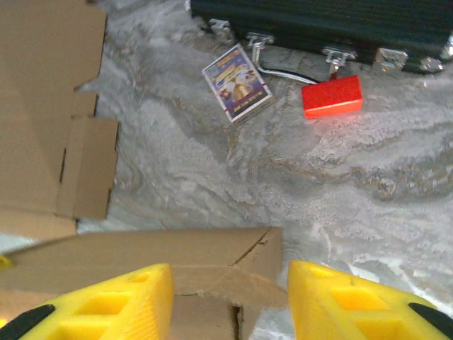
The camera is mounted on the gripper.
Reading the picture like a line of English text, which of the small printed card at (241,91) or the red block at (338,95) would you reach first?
the small printed card
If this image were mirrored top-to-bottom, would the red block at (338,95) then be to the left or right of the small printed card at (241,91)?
right
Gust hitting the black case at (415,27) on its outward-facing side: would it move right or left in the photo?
left
